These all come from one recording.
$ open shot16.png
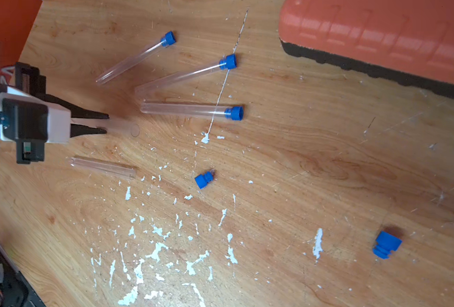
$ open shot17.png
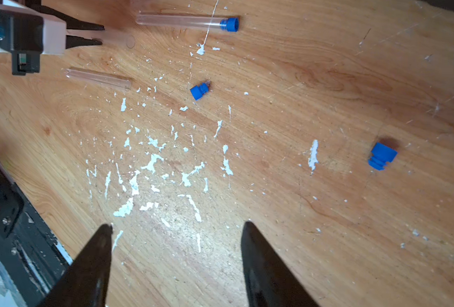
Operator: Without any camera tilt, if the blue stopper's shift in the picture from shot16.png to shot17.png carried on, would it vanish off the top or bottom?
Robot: top
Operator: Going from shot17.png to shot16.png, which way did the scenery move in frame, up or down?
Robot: down
